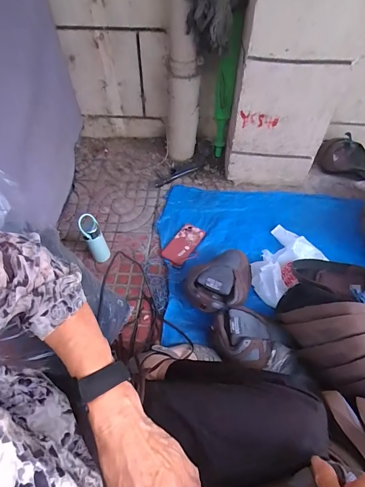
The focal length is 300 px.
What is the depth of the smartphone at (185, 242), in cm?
98.1
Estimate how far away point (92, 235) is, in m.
0.880
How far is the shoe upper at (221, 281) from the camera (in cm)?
83.2
